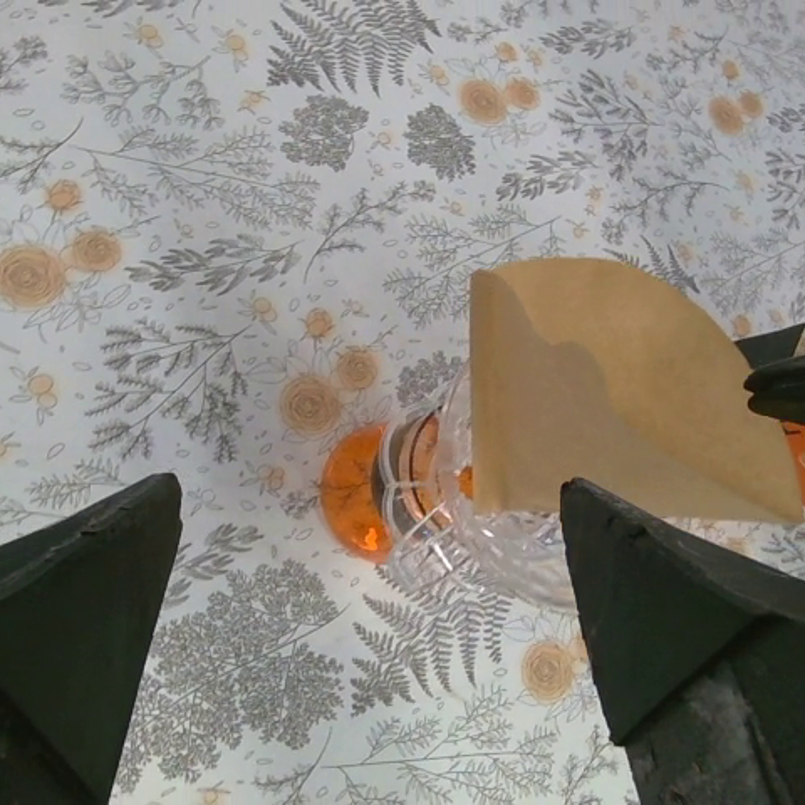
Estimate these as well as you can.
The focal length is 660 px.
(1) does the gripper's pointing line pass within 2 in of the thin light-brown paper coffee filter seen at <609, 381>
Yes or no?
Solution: No
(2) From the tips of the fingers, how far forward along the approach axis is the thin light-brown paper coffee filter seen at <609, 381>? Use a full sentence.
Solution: Moving straight along its axis, the tool tip reaches the level of the thin light-brown paper coffee filter seen at <609, 381> after 51 mm.
